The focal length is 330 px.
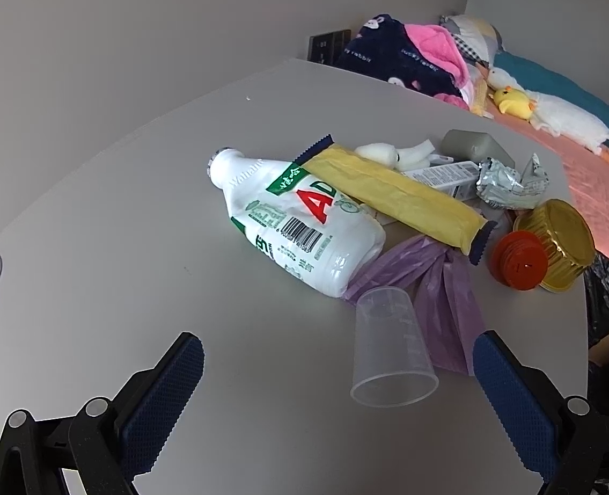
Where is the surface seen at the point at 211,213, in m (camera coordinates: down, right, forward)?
(-0.026, -0.073, 0.251)

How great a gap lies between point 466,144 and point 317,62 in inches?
17.33

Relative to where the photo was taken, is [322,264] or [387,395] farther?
[322,264]

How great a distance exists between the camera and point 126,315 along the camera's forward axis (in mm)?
185

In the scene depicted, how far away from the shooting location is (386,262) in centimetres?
20.2

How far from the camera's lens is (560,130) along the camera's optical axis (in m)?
1.18

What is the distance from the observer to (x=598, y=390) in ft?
1.32

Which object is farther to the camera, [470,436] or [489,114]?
[489,114]

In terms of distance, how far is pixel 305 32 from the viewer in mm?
525

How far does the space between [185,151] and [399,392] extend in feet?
0.94

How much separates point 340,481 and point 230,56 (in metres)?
0.49

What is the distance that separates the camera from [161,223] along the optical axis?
24.1 centimetres

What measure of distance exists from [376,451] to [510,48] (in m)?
3.15

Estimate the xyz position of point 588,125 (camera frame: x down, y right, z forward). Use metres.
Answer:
(-0.618, 1.375, 1.095)

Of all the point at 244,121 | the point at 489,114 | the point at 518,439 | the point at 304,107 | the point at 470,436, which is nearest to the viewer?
the point at 518,439

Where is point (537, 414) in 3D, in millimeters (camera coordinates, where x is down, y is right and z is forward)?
(40, 54, 56)

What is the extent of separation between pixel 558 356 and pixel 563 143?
4.969 feet

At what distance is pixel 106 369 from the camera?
0.16 metres

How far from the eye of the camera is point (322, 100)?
41.2cm

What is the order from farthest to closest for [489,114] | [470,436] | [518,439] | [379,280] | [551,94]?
[551,94]
[489,114]
[379,280]
[470,436]
[518,439]

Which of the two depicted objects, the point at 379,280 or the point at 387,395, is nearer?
the point at 387,395

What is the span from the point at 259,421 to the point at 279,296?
0.258 feet

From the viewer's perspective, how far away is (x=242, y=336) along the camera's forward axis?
0.18 m
